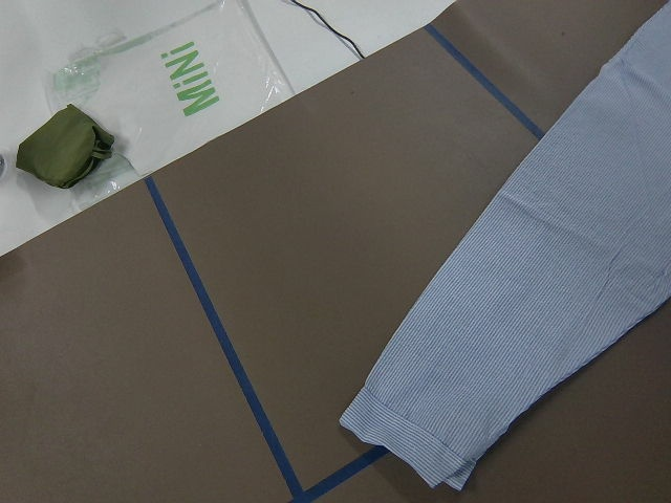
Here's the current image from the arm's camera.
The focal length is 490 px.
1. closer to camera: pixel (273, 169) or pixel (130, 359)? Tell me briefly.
pixel (130, 359)
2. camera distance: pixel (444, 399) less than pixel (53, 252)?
yes
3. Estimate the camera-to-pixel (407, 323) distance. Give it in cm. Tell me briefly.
Pixel (407, 323) sits about 46.8 cm away.
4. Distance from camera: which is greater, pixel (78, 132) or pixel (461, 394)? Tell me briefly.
Looks like pixel (78, 132).
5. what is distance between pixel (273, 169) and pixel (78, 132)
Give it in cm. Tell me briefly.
Estimated: 34.6 cm.
